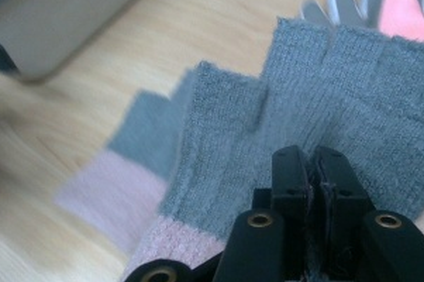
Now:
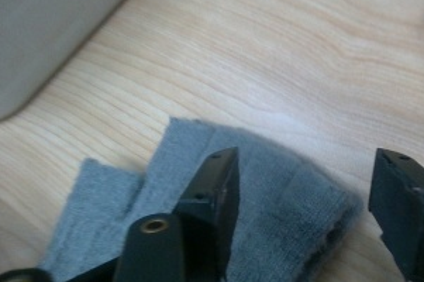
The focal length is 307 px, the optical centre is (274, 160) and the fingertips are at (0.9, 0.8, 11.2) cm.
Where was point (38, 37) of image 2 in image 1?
[70, 29]
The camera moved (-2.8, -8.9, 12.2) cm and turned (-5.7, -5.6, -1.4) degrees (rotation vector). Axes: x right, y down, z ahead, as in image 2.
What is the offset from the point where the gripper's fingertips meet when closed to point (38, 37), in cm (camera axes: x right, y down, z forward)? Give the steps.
In image 1: (70, 29)
Lens distortion: small
Corrected for the turn = (70, 29) rotated by (5.7, 5.6, 1.4) degrees = (106, -4)
Parallax in x = 106 - 38 = 68 px
Pixels from centre = 106 - 274 = -168 px
Depth = (focal length * move right - pixels from centre * move ahead) / parallax = (307 * (-2.8) - (-168) * 12.2) / 68 = (-859.6 - (-2049.6)) / 68 = 1190 / 68 = 17.5 cm
Right of the camera: about -13.6 cm
Down from the camera: about -7.1 cm
Offset = (right, down, depth) - fingertips = (-13.6, -7.1, 17.5) - (0.9, 0.8, 11.2) = (-14.5, -7.9, 6.3) cm
Between the fingers? no
